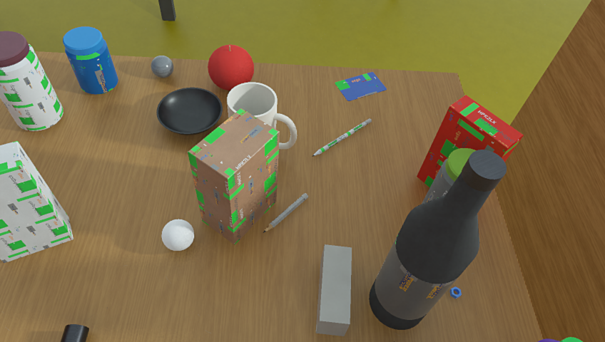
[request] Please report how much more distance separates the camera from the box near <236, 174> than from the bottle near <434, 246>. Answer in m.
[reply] 0.095 m
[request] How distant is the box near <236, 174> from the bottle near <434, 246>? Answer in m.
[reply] 0.231 m
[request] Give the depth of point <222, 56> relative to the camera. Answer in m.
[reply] 0.760 m
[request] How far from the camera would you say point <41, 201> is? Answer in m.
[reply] 0.536 m
